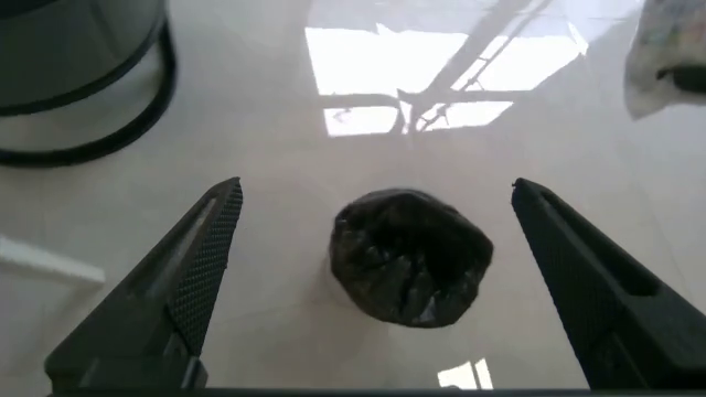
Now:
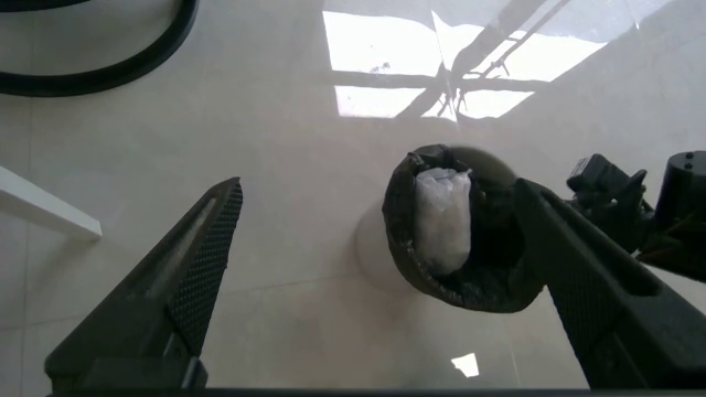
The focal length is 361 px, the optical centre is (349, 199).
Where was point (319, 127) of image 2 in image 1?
[303, 156]
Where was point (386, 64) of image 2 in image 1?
[366, 88]
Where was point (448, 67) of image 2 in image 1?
[427, 85]
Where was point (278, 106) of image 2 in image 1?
[263, 139]
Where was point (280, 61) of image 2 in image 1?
[263, 95]
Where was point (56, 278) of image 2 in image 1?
[66, 320]
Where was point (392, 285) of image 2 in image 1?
hidden
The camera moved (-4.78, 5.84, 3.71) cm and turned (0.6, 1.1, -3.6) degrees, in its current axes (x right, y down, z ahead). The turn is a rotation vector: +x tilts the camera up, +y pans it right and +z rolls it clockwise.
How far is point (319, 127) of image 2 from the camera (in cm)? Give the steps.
Match in image 1: (303, 156)
Lens distortion: small
Corrected for the turn = (303, 156) rotated by (-0.6, -1.1, 3.6) degrees = (299, 157)
Disparity in y = 157 - 127 = 30 px
Pixels from centre = 157 - 199 = -42 px
Depth = (focal length · move down - pixels from centre · move ahead) / disparity = (361 · 5.84 - (-42) · 3.71) / 30 = (2108.24 - (-155.82)) / 30 = 2264.06 / 30 = 75.5 cm
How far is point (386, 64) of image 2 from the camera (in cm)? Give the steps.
Match in image 1: (366, 88)
Lens distortion: small
Corrected for the turn = (366, 88) rotated by (-0.6, -1.1, 3.6) degrees = (366, 93)
Disparity in y = 93 - 64 = 29 px
Pixels from centre = 93 - 199 = -106 px
Depth = (focal length · move down - pixels from centre · move ahead) / disparity = (361 · 5.84 - (-106) · 3.71) / 29 = (2108.24 - (-393.26)) / 29 = 2501.5 / 29 = 86.3 cm
